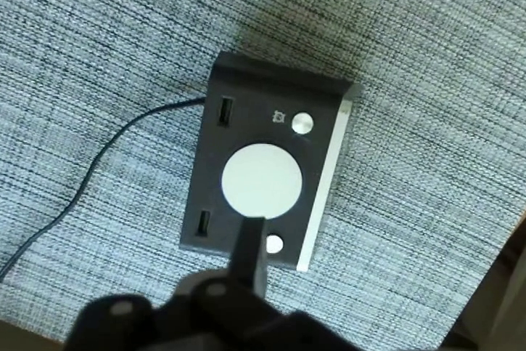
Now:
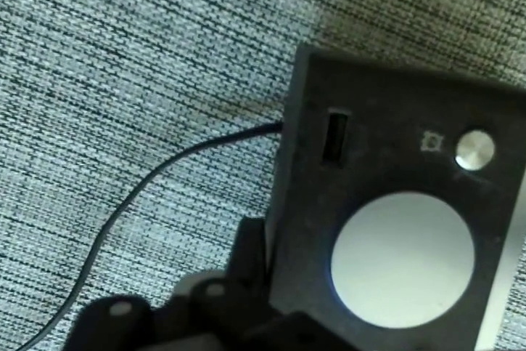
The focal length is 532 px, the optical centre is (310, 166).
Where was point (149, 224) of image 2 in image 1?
[126, 157]
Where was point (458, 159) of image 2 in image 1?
[293, 127]
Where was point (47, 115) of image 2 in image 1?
[63, 83]
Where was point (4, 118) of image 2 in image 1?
[35, 83]
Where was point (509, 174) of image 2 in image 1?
[322, 137]
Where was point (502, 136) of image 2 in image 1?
[317, 116]
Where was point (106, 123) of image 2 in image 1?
[100, 90]
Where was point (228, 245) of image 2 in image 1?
[177, 174]
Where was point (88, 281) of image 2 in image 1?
[85, 191]
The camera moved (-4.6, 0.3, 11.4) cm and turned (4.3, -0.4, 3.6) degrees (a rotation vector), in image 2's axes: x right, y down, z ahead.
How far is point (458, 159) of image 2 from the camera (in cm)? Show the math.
In image 1: (293, 127)
Lens distortion: small
With the camera's turn undone = (293, 127) rotated by (-4.3, 0.4, -3.6) degrees = (296, 168)
Disparity in x = 296 - 458 = -162 px
Pixels from centre = 296 - 310 = -14 px
Depth = (focal length · move right - pixels from centre · move ahead) / disparity = (532 · (-4.6) - (-14) · 11.4) / (-162) = (-2447.2 - (-159.6)) / (-162) = -2287.6 / (-162) = 14.1 cm
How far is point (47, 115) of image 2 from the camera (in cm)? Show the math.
In image 1: (63, 83)
Lens distortion: small
With the camera's turn undone = (63, 83) rotated by (-4.3, 0.4, -3.6) degrees = (66, 139)
Disparity in y = 139 - 115 = 24 px
Pixels from centre = 139 - 166 = -27 px
Depth = (focal length · move down - pixels from centre · move ahead) / disparity = (532 · 0.3 - (-27) · 11.4) / 24 = (159.6 - (-307.8)) / 24 = 467.4 / 24 = 19.5 cm
